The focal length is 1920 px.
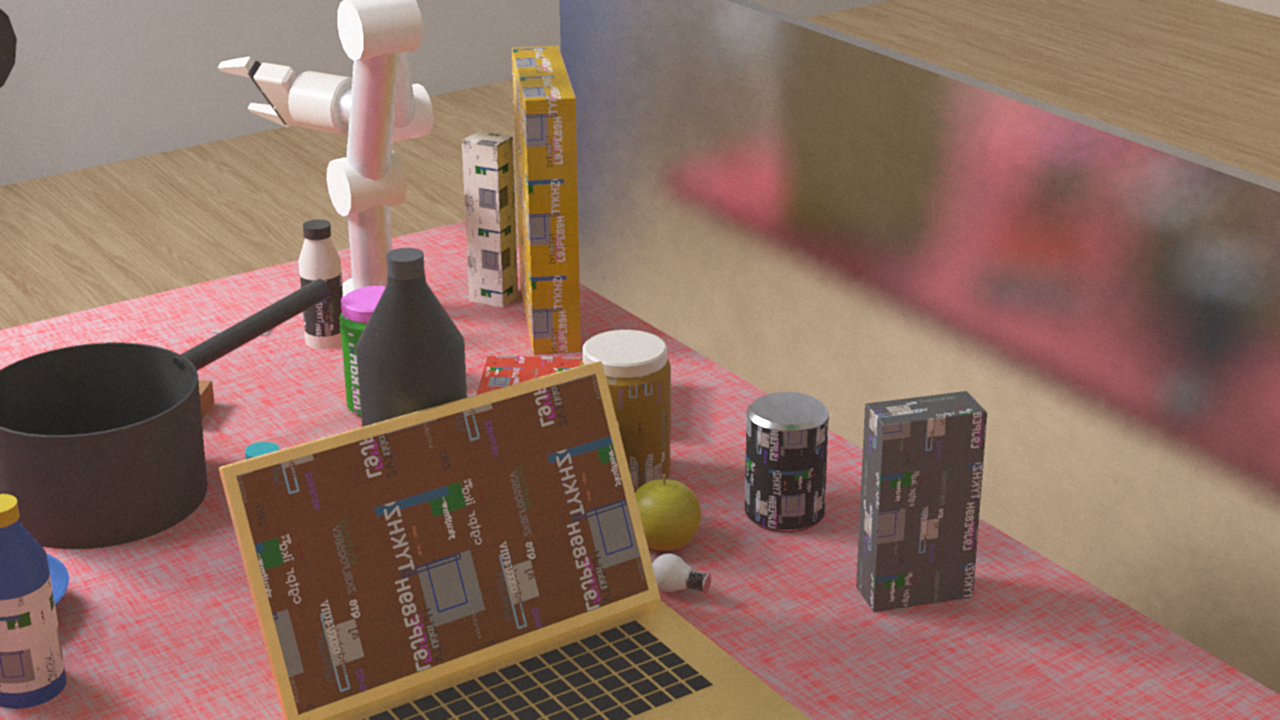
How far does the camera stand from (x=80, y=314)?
2.20 metres

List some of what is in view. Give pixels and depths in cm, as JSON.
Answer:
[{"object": "pot", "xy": [122, 463], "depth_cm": 169.8}, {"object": "box", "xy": [920, 500], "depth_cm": 158.3}]

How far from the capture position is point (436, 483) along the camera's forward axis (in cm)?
152.5

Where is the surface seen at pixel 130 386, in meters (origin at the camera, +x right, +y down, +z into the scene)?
(-0.496, 0.026, 1.866)

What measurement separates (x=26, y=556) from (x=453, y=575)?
1.071ft

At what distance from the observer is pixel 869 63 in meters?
1.97

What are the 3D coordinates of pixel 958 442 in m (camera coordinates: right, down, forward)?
(0.261, 0.067, 1.569)

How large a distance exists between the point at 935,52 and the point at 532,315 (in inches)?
164.22

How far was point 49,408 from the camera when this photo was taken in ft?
6.07

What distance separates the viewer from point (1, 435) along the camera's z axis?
168.8 centimetres

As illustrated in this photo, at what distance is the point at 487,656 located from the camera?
153.8 cm

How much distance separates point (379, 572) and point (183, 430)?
1.113 ft

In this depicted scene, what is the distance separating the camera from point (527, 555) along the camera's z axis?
1.56 m

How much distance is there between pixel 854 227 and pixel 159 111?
3.47 meters

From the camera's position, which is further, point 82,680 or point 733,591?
point 733,591

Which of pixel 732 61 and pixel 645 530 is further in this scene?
pixel 732 61

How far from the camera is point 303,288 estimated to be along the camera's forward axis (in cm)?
190.1

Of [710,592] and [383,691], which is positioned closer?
[383,691]
